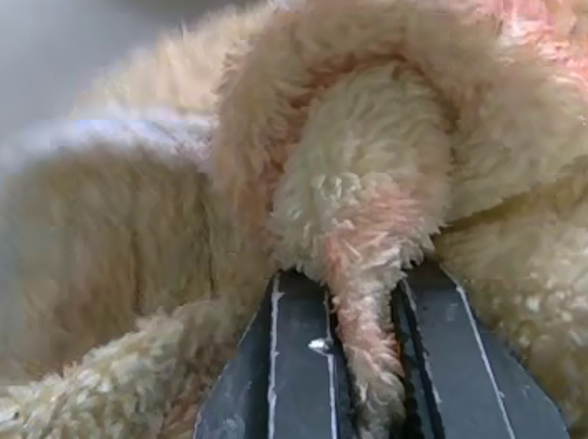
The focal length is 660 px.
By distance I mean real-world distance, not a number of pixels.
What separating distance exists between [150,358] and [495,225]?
0.162 ft

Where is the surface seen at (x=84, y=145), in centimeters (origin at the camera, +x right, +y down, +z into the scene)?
(-3.6, -1.3, 11.0)

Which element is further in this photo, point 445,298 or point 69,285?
point 69,285

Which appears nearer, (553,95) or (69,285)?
(553,95)

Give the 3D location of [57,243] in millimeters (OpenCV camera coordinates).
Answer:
(-40, 4, 110)

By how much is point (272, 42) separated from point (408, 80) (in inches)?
0.73

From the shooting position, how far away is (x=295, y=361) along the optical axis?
69 millimetres

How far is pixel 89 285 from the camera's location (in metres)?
0.11

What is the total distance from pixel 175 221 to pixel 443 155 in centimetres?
4.7

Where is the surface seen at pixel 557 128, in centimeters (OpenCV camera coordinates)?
(3.1, -1.1, 7.7)

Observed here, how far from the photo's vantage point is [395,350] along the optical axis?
74mm

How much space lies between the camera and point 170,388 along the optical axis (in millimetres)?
88

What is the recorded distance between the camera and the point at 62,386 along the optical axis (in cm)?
8.6

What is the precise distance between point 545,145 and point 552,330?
22mm

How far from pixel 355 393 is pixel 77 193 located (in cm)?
6.3

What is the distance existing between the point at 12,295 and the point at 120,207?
0.075 feet

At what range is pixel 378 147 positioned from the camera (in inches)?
3.07

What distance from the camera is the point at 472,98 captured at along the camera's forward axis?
79 millimetres

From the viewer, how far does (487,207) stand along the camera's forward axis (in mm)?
84

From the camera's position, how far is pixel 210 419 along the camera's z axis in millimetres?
66
